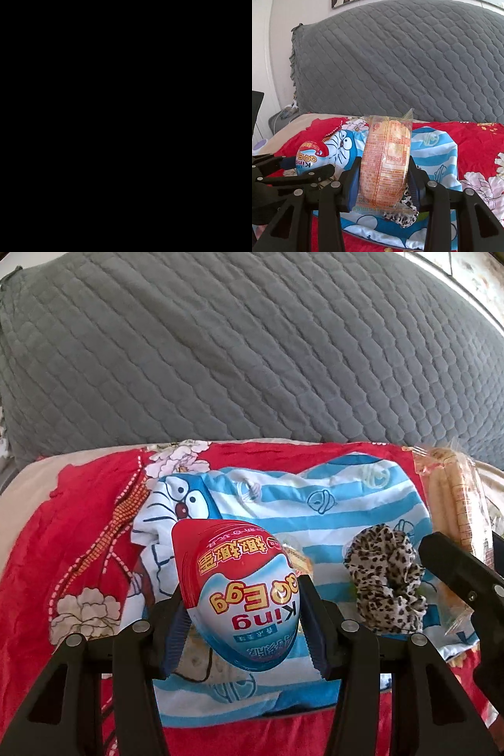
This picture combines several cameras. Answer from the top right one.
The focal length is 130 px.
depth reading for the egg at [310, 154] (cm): 14.6
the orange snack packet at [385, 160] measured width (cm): 3.7
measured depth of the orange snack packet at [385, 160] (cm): 9.6
